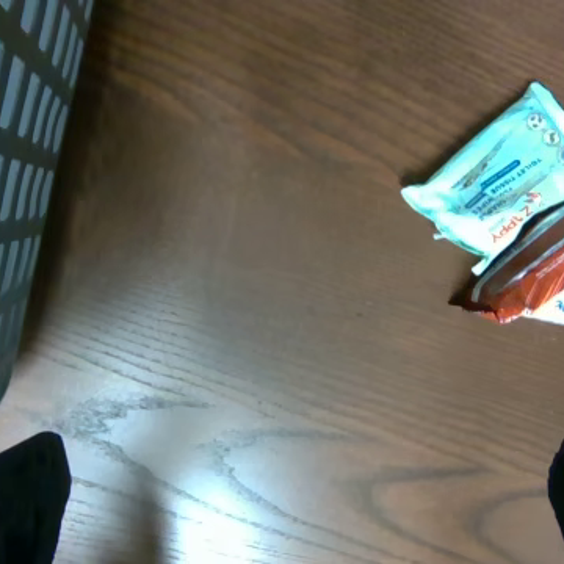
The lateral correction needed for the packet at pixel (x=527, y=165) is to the right.
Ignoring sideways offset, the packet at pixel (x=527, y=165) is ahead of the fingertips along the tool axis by 26.8 cm.
